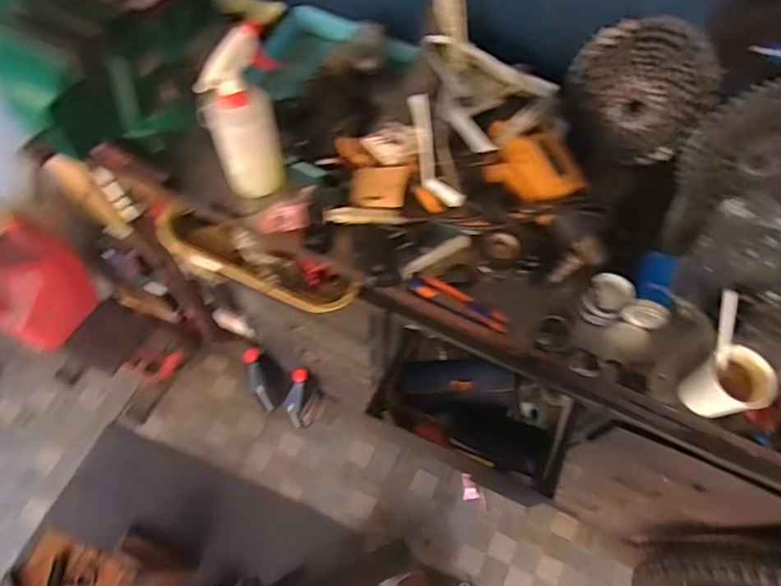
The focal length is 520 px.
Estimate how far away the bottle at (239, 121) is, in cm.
69.2
